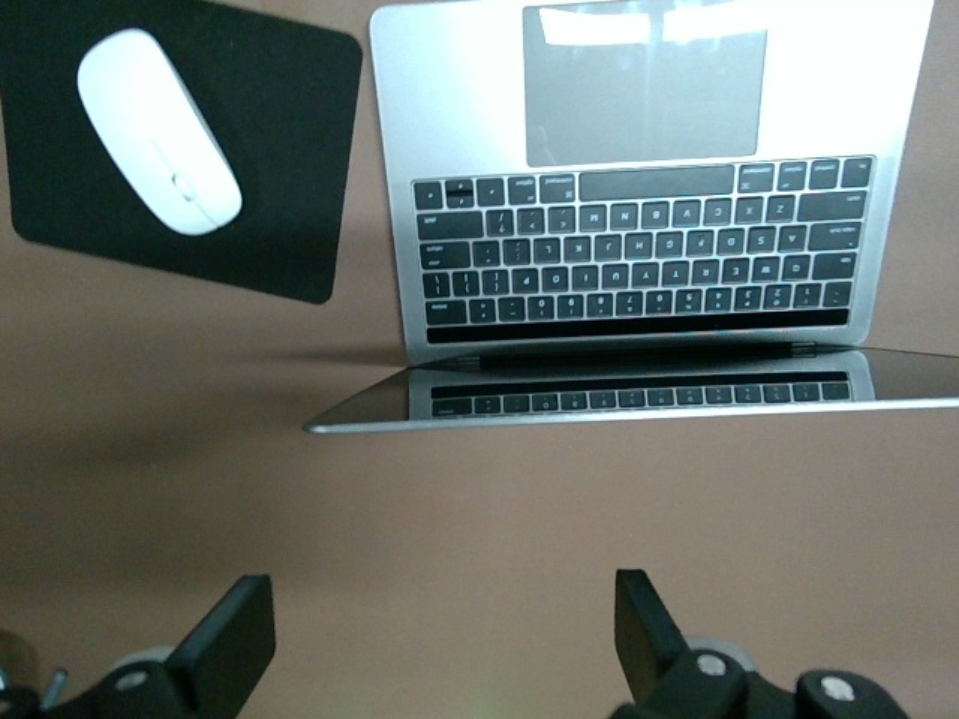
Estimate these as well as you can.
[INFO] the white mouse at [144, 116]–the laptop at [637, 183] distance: 286 millimetres
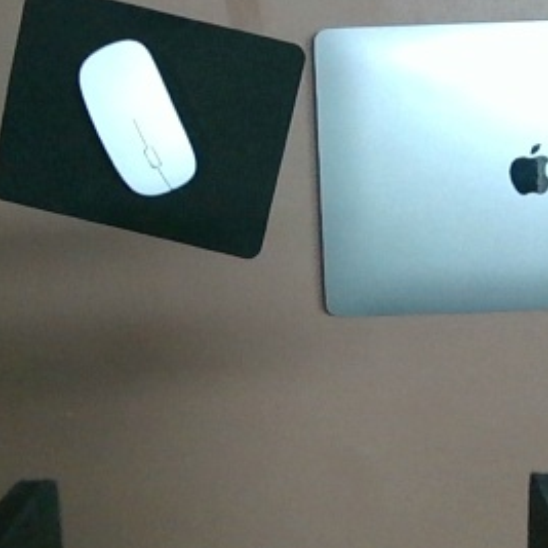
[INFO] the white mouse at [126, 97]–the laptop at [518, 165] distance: 285 millimetres
